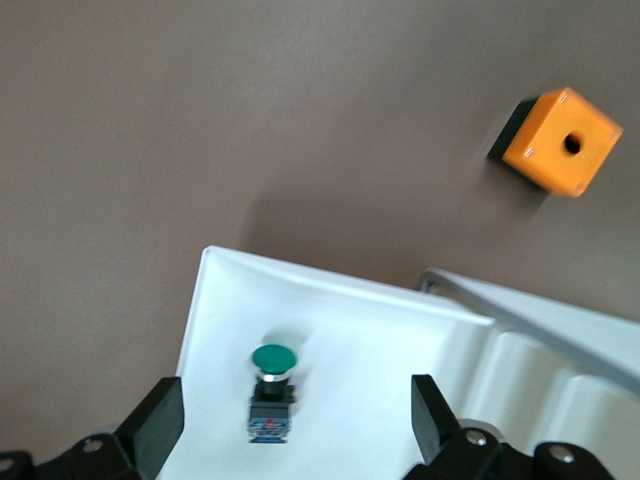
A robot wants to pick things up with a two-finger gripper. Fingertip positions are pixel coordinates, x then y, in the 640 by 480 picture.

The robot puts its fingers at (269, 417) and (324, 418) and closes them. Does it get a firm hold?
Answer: No

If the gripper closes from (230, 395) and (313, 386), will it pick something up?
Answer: Yes

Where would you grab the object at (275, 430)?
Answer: [[238, 387], [307, 387]]

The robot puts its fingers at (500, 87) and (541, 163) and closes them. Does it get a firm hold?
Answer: No

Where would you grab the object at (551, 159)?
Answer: [[507, 136], [560, 195]]

